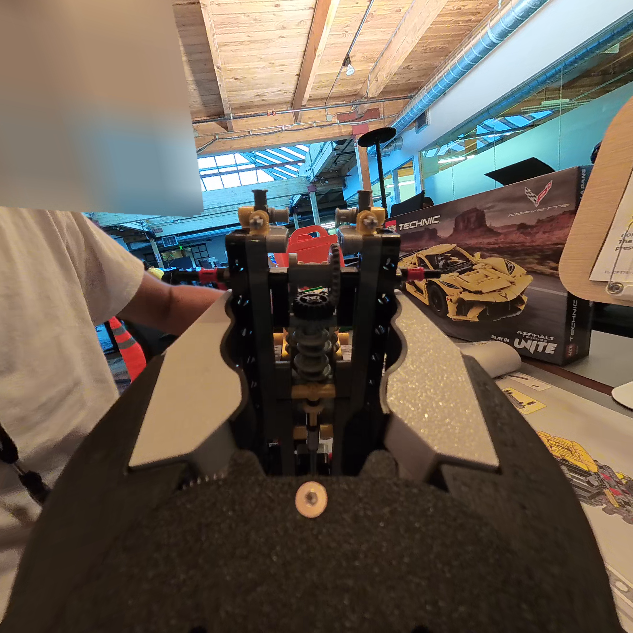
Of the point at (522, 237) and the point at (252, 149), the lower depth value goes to the point at (522, 237).
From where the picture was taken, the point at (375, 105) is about sixteen feet away.
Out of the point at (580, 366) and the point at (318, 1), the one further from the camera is the point at (318, 1).
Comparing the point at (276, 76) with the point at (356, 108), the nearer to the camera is the point at (276, 76).
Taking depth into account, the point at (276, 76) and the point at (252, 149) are four feet apart.
